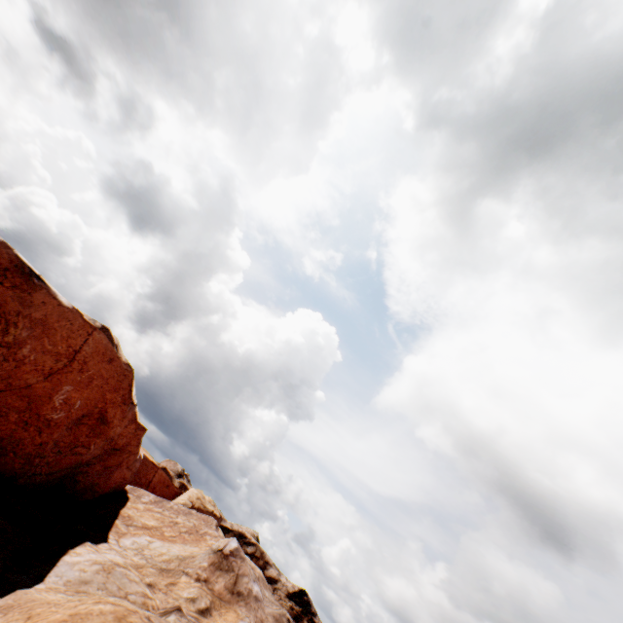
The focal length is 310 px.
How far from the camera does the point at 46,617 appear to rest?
918 centimetres

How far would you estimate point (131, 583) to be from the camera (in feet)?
46.4

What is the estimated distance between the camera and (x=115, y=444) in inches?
917

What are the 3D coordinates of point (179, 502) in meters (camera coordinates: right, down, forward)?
(-15.97, 23.16, 37.72)

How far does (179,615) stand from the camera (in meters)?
13.4

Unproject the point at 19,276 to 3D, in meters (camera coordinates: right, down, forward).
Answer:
(-11.29, -1.34, 12.06)

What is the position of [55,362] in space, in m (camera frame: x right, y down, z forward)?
(-12.09, 2.42, 14.73)

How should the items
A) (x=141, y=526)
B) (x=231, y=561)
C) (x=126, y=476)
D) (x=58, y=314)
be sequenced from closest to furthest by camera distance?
(x=58, y=314) < (x=231, y=561) < (x=141, y=526) < (x=126, y=476)

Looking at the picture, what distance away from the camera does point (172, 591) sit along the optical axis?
16344 mm

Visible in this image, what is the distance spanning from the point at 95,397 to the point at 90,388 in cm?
109

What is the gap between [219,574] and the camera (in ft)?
62.0

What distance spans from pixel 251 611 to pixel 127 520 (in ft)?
40.7

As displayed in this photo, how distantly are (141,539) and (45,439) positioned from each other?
10.3 m

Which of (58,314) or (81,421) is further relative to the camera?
(81,421)

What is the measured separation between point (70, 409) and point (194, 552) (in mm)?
13333

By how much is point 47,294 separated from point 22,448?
9.38 metres

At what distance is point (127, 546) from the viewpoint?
20.2m

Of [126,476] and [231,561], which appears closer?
[231,561]

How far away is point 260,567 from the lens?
4638cm

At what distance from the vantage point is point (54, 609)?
31.5ft

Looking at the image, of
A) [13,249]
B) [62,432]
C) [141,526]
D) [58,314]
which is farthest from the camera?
[141,526]

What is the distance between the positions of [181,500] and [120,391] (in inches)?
1041

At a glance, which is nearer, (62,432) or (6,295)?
(6,295)
